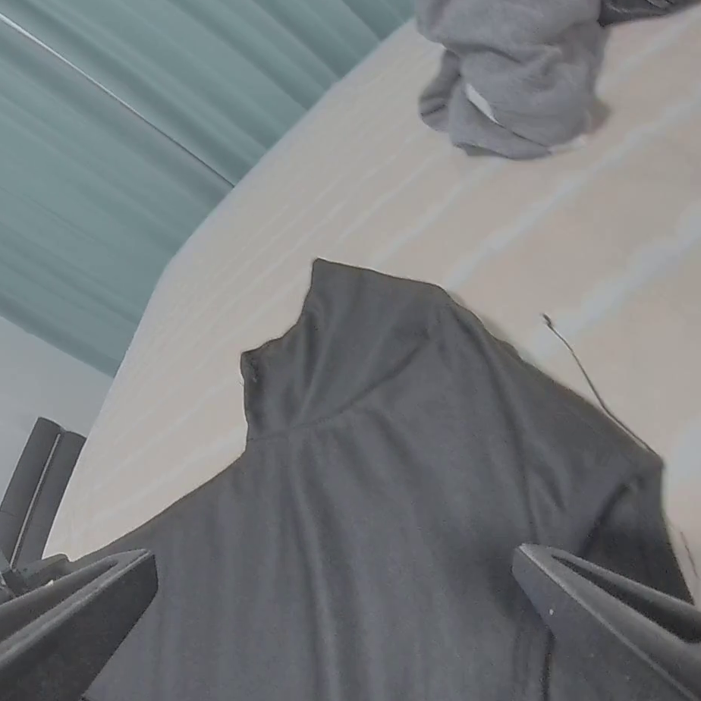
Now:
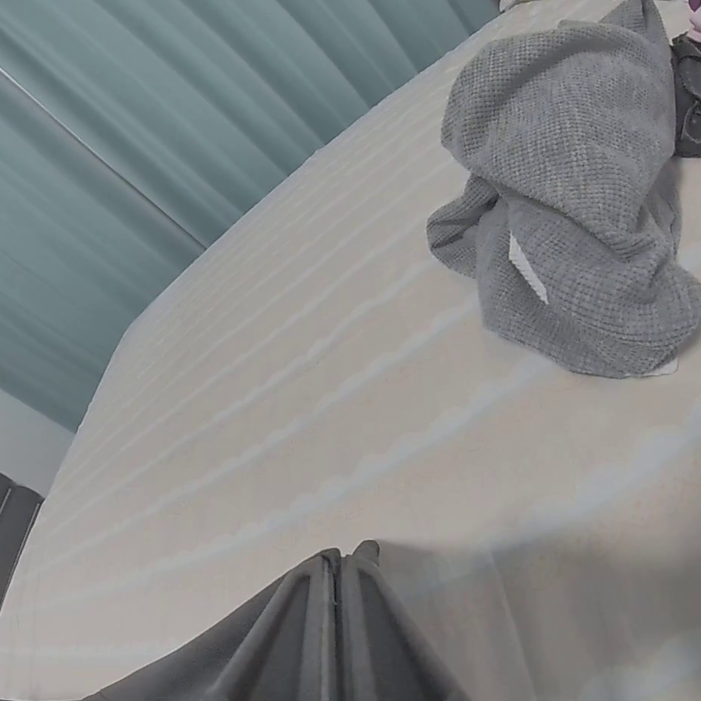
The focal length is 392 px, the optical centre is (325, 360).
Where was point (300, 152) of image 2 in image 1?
[319, 87]
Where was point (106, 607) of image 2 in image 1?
[160, 449]
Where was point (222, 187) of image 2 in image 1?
[248, 127]
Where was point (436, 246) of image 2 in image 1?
[424, 115]
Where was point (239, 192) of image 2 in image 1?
[263, 130]
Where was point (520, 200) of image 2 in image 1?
[467, 53]
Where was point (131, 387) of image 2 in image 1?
[176, 300]
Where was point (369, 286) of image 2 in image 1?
[377, 158]
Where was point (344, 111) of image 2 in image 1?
[359, 47]
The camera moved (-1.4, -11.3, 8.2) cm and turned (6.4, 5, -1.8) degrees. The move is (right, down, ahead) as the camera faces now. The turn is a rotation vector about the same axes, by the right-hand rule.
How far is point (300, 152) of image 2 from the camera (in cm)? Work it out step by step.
Match in image 1: (319, 87)
Lens distortion: too large to triangulate
Depth by eye ≈ 123.4 cm
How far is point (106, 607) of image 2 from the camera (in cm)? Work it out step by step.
Match in image 1: (160, 449)
Lens distortion: too large to triangulate
Depth by eye ≈ 34.8 cm
